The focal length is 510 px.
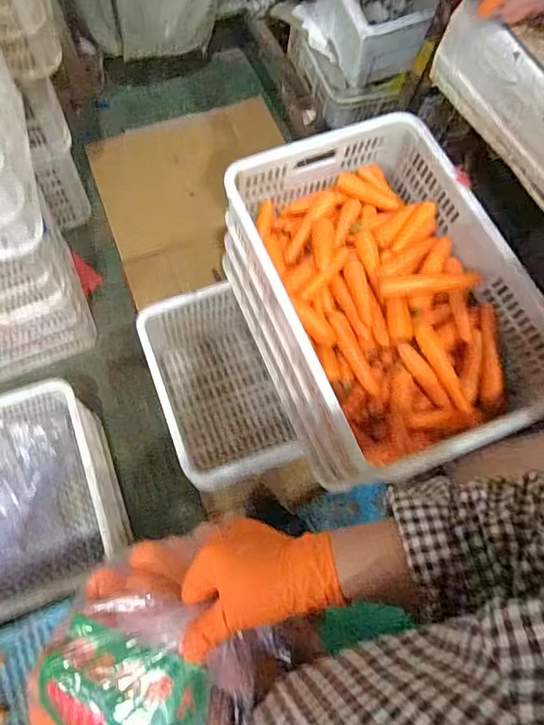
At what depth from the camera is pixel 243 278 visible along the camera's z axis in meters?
1.067

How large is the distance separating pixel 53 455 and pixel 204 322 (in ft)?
1.741

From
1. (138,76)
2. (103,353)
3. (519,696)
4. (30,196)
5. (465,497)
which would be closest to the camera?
(519,696)

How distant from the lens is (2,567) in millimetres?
1106

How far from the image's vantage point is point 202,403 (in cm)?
139.6

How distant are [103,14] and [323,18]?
636mm

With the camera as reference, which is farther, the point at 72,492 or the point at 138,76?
the point at 138,76

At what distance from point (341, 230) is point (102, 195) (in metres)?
0.885

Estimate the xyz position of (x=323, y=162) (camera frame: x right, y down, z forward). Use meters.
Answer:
(0.097, -0.417, 1.028)

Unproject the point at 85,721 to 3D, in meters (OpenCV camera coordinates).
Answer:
(-0.151, 0.278, 0.411)

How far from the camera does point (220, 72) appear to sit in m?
1.715

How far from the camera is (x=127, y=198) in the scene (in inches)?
61.55

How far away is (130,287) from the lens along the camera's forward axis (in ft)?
4.890

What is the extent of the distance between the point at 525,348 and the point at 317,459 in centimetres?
42.5

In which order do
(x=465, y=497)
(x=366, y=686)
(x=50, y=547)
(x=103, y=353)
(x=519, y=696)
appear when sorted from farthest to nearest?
(x=103, y=353) → (x=50, y=547) → (x=465, y=497) → (x=366, y=686) → (x=519, y=696)

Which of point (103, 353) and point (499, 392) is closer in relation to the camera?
point (499, 392)

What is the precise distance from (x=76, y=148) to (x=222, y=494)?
114.9 cm

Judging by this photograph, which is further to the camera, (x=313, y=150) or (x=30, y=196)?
(x=313, y=150)

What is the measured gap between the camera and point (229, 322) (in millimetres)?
1457

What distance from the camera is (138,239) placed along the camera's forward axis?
5.016 ft

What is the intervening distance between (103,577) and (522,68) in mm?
913

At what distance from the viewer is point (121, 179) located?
5.147 feet

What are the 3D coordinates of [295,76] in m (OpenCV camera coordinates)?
(0.061, -0.906, 1.537)
